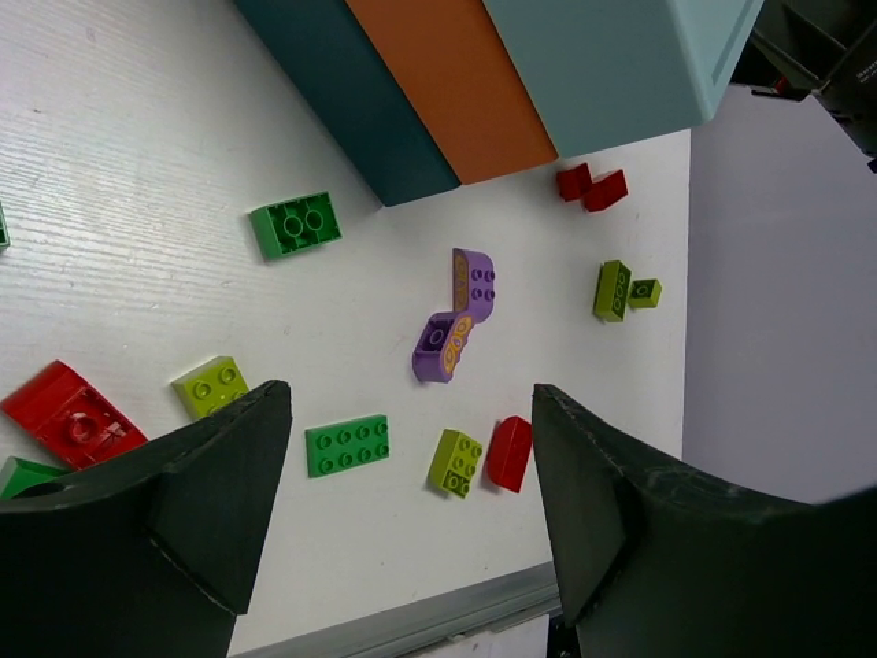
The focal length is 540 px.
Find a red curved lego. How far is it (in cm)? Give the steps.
Pixel: (510, 451)
Endpoints: (500, 485), (519, 416)
Size in the image = sqrt((519 - 500)^2 + (485 - 416)^2) = 72 px
True size ≈ 6.3 cm
Distance = focal length * true size / size in the image = 540 * 6.3 / 72 = 47.2 cm
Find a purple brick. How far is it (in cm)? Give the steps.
Pixel: (473, 266)
Endpoints: (474, 251), (474, 320)
Size in the image = 320 - 251 = 69 px
True size ≈ 5.8 cm
Distance = focal length * true size / size in the image = 540 * 5.8 / 69 = 45.4 cm
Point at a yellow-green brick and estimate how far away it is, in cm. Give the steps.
Pixel: (214, 384)
Endpoints: (182, 403), (239, 370)
Size in the image = sqrt((239 - 182)^2 + (403 - 370)^2) = 66 px
True size ≈ 3.5 cm
Distance = focal length * true size / size in the image = 540 * 3.5 / 66 = 28.6 cm
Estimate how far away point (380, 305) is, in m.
0.406
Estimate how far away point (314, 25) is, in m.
0.302
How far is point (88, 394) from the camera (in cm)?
25.9
